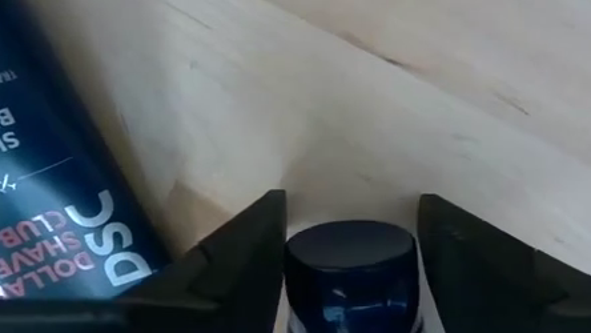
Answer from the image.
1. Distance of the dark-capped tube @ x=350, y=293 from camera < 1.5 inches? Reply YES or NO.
NO
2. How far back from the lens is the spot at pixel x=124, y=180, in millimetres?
105 millimetres from the camera.
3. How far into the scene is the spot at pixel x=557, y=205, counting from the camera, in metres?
It's roughly 0.108 metres from the lens.
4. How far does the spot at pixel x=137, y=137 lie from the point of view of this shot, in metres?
It's about 0.109 metres away.
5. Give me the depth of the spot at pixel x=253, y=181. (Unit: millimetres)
Its depth is about 109 millimetres.
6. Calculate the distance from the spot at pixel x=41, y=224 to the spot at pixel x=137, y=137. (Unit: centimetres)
~2.8 centimetres
